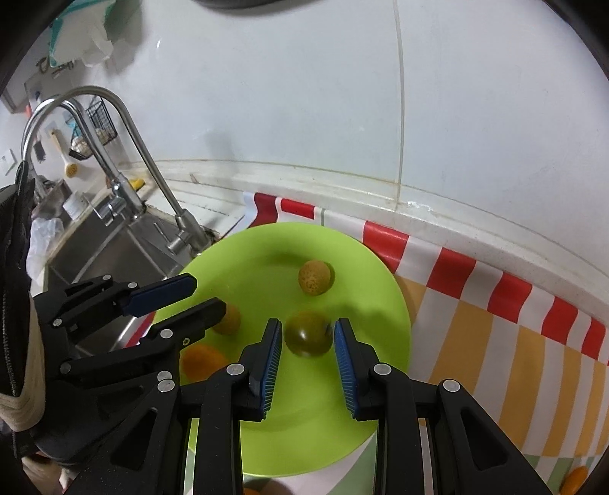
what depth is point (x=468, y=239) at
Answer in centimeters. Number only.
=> 16.1
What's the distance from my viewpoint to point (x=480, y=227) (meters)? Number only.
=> 0.157
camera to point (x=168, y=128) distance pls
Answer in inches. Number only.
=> 11.1
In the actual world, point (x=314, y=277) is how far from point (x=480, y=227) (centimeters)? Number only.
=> 14.7
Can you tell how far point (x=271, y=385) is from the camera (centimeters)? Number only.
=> 8.0
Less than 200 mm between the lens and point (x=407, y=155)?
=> Yes
